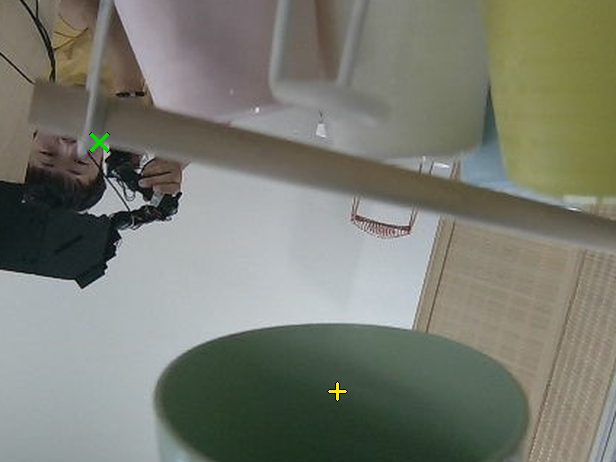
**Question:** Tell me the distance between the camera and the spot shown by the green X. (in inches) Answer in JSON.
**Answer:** {"result_in": 6.8}

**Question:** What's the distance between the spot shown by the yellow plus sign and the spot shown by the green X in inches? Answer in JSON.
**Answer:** {"result_in": 3.4}

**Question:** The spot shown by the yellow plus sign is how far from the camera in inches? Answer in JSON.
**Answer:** {"result_in": 6.6}

